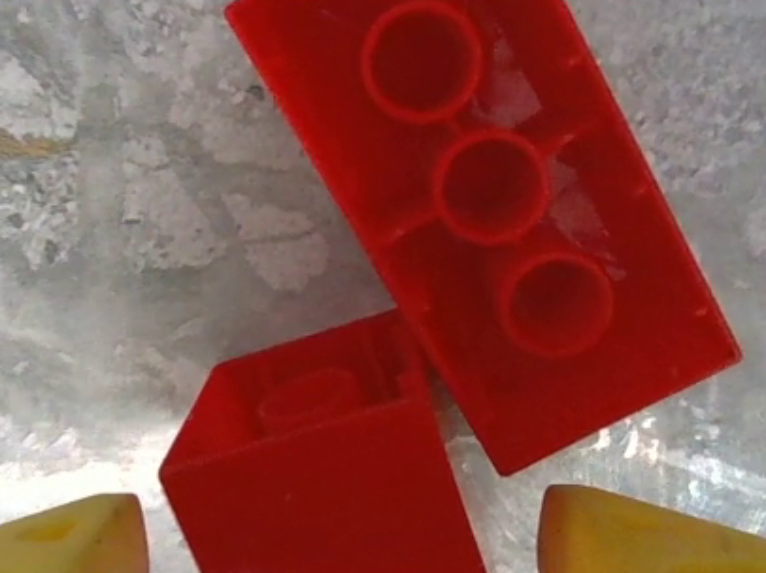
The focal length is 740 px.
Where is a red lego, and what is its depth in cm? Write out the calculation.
Position in the image: (419, 49)
Opposite edges: (364, 245), (614, 100)
Apparent size = √((614 − 364)² + (245 − 100)²) = 289 px
Physical size ≈ 3.1 cm
Depth = focal length × physical size ÷ apparent size = 740 × 3.1 ÷ 289 = 7.9 cm
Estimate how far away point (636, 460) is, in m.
0.113
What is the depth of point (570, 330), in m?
0.087
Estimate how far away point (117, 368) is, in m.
0.113
